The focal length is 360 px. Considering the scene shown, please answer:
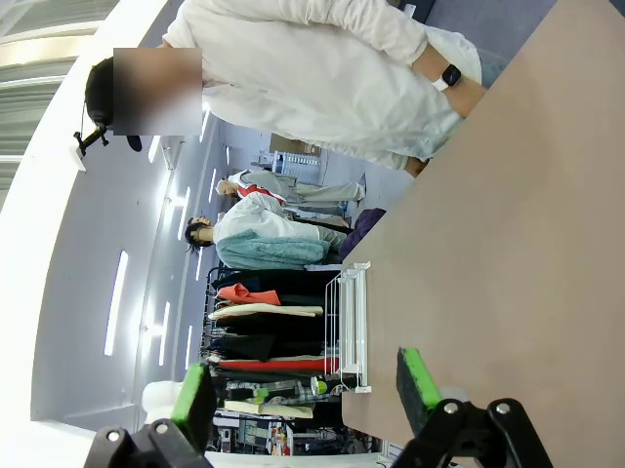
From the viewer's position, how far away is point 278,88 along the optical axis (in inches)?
28.48

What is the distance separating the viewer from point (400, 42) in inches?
23.60

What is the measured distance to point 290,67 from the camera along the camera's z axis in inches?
27.02

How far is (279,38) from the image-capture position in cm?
65.0

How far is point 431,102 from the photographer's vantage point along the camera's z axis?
0.700 meters

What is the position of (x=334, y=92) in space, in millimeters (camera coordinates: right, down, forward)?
(58, -328, 716)

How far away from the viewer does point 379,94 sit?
0.703 metres

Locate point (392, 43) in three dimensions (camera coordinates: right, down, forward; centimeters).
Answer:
(16.5, -39.3, 60.5)

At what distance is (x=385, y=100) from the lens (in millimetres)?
708

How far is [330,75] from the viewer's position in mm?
691

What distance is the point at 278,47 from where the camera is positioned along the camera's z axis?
25.96 inches

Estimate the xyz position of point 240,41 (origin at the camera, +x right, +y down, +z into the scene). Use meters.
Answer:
(-0.139, -0.427, 0.654)
